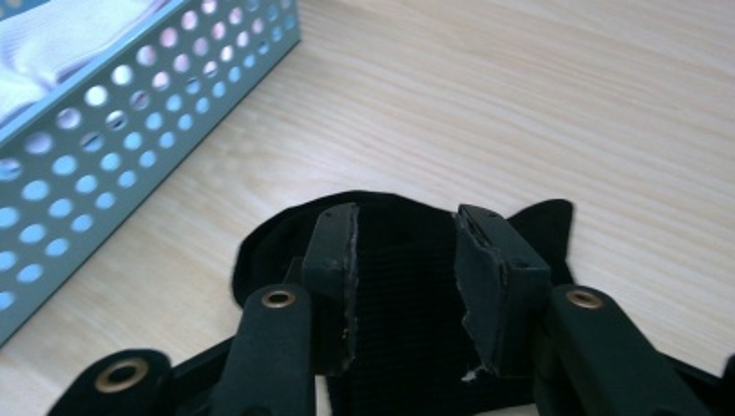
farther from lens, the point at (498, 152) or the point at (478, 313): point at (498, 152)
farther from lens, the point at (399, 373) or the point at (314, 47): point at (314, 47)
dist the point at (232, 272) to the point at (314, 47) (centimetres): 18
